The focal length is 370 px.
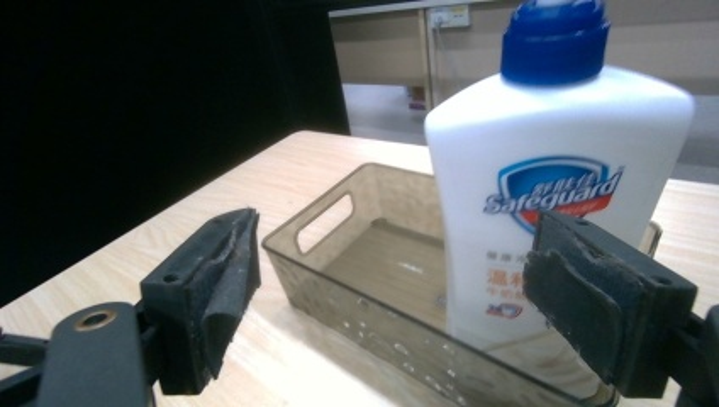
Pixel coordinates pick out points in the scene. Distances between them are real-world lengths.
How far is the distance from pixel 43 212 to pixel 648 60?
1.914 meters

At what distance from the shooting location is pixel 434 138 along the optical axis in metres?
0.163

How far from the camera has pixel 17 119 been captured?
0.959 metres

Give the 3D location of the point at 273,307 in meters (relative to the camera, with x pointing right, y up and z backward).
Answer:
(-0.082, -0.101, -0.355)

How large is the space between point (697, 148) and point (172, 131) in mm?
2014

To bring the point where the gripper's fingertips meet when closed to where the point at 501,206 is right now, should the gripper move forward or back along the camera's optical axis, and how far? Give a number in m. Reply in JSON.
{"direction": "forward", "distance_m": 0.049}

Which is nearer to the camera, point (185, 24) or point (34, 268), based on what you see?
point (34, 268)

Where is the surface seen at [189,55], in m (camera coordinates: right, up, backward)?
(-0.582, 0.508, -1.256)

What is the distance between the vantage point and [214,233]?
3.22 inches

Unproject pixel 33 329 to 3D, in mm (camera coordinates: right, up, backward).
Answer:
(-351, -136, -394)

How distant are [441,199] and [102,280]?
1.473ft

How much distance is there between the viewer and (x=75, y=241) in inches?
44.41

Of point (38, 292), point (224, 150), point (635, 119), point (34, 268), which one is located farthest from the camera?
point (224, 150)

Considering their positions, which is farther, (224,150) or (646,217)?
(224,150)

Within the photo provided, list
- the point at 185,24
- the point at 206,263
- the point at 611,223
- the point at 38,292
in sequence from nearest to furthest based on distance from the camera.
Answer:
the point at 206,263 → the point at 611,223 → the point at 38,292 → the point at 185,24

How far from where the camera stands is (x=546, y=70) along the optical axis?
0.133 metres

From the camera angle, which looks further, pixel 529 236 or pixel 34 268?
pixel 34 268

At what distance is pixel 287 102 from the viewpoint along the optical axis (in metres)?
1.509

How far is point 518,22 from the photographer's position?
135mm

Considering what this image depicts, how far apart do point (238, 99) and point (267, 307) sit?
1.255 meters

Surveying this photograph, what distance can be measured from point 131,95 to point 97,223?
417 millimetres

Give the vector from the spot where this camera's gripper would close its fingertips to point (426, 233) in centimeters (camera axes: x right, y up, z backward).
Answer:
(6.4, -2.6, -28.9)

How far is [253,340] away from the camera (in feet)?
1.075

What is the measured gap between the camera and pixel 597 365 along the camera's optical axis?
0.074 m

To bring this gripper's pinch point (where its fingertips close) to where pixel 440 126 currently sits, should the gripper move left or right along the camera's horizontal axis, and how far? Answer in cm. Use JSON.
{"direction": "right", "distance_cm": 2.6}

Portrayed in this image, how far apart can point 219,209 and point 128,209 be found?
894 millimetres

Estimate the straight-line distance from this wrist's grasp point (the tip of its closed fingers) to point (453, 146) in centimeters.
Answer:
6.4
